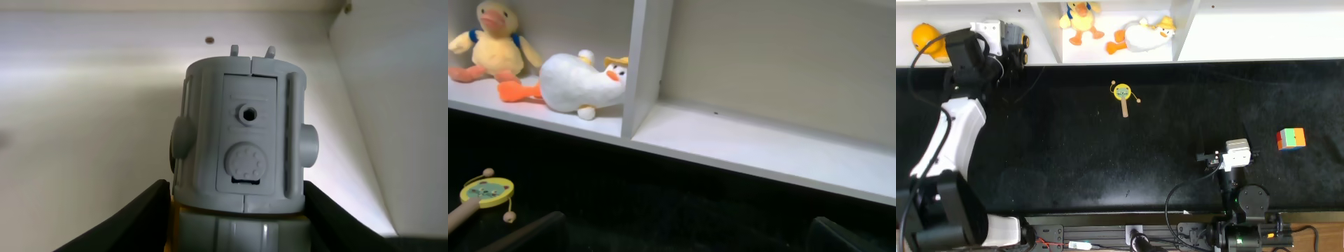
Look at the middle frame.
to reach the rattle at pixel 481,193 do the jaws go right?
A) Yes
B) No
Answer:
B
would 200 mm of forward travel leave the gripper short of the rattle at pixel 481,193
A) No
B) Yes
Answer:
A
